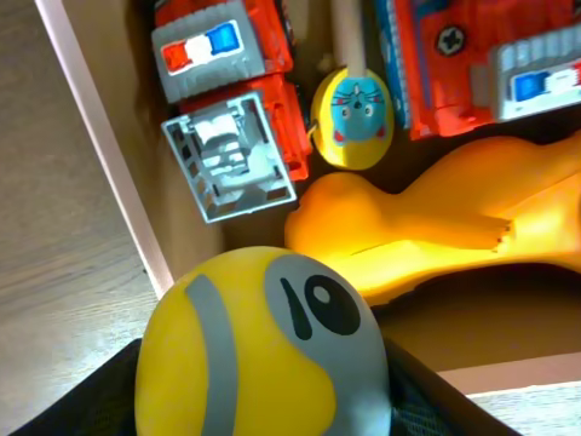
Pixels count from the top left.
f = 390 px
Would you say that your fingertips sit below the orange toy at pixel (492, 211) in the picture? Yes.
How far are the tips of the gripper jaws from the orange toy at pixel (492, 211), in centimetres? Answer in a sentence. The gap between the jaw tips and the orange toy at pixel (492, 211) is about 11.8 cm.
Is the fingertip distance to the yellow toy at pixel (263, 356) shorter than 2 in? yes
